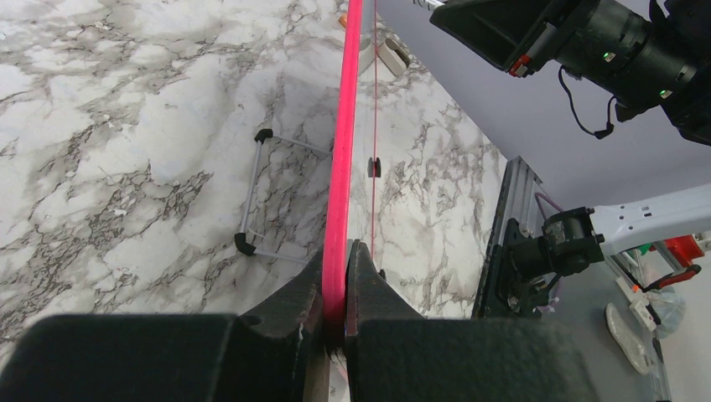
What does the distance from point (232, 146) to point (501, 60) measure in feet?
0.934

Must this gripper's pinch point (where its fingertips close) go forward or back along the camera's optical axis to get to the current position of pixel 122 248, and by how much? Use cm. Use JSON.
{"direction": "forward", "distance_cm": 14.4}

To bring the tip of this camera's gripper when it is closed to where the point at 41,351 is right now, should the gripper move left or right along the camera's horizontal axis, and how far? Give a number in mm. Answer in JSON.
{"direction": "left", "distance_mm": 22}

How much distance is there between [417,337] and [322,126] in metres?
0.483

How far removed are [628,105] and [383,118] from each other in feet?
1.117

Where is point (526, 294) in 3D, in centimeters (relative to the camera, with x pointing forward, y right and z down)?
(60.3, 28.1, 15.0)

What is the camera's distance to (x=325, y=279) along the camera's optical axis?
97 millimetres

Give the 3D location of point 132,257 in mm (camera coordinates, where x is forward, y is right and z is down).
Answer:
(294, -186, 43)

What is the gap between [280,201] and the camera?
404 mm

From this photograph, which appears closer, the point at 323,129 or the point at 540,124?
the point at 323,129

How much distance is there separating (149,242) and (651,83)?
0.439 meters

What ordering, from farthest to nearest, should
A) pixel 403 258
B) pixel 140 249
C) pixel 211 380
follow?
pixel 403 258 → pixel 140 249 → pixel 211 380

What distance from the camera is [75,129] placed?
1.012 feet

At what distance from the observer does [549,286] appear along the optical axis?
0.645 metres

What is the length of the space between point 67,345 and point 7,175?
33.6 centimetres

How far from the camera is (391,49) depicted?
2.172 feet

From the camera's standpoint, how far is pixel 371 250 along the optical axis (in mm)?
452

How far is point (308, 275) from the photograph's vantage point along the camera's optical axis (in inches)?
4.09

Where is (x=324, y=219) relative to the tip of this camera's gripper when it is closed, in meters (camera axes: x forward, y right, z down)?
(0.281, -0.033, -0.001)

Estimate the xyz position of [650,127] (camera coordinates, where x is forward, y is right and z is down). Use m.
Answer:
(0.710, 0.578, -0.154)

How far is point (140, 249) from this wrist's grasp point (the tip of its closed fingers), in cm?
23.2

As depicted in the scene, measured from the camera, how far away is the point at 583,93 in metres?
0.716

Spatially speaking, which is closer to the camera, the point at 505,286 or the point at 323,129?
the point at 323,129

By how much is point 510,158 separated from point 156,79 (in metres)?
0.747

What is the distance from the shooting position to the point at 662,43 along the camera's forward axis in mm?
282

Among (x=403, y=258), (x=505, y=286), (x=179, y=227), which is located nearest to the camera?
(x=179, y=227)

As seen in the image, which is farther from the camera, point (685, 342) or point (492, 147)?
point (685, 342)
